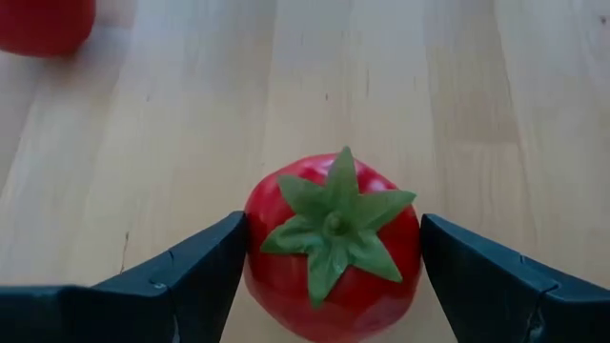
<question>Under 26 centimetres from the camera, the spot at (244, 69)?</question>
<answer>Yes.</answer>
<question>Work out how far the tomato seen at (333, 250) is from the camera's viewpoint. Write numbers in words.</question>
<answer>Nine centimetres.</answer>
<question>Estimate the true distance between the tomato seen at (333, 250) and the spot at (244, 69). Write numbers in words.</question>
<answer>Thirteen centimetres.</answer>
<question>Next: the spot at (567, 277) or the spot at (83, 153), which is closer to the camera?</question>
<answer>The spot at (567, 277).</answer>
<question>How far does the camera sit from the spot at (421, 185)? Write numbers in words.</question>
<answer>Sixteen centimetres.</answer>
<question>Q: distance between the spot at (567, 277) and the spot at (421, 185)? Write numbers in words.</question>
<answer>Ten centimetres.</answer>
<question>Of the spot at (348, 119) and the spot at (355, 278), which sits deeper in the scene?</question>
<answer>The spot at (348, 119).</answer>
